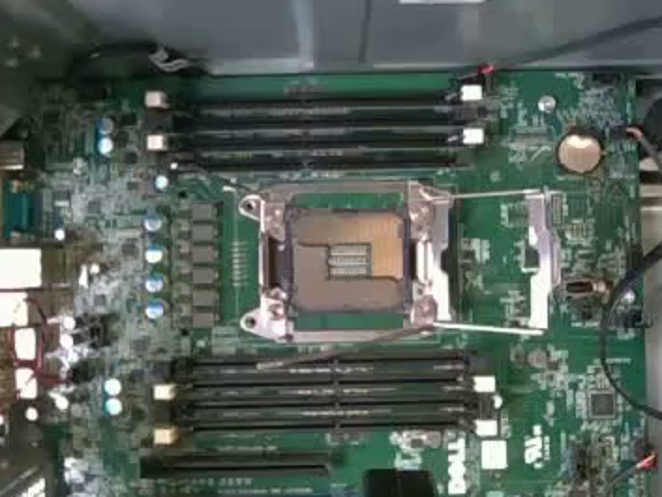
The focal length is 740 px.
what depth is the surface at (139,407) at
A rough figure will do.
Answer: 0.36m
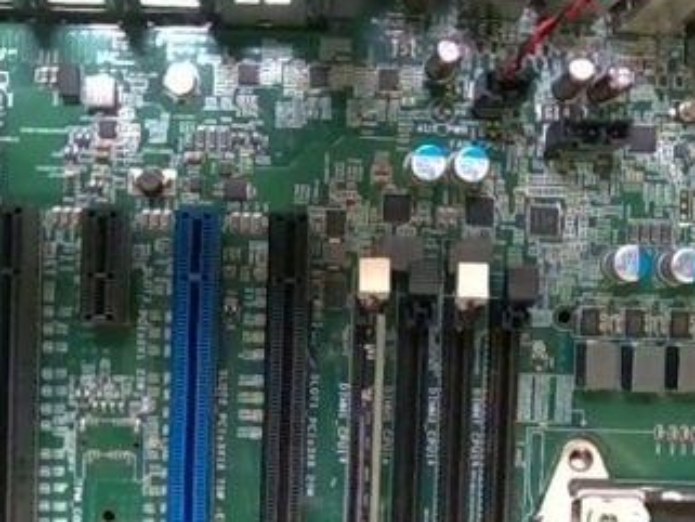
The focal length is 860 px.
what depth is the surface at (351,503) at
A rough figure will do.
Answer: 0.19m
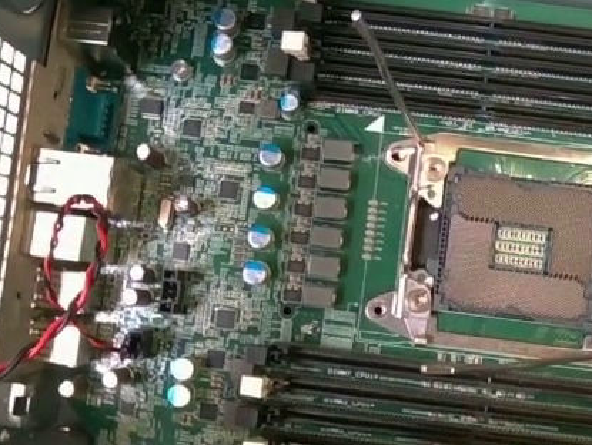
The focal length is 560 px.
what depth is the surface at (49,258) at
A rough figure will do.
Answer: 0.18m
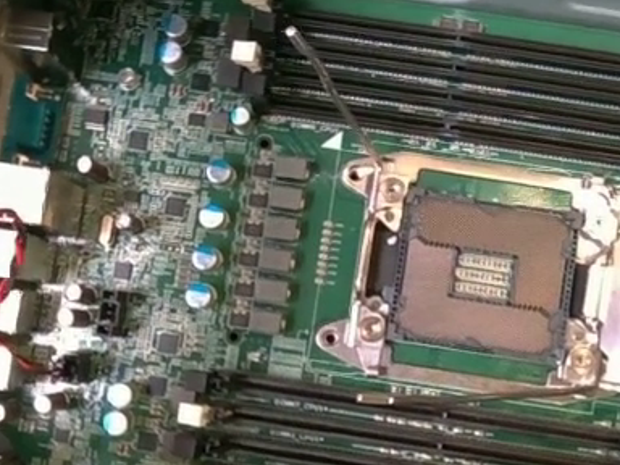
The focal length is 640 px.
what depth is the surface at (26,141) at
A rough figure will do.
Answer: 0.22m
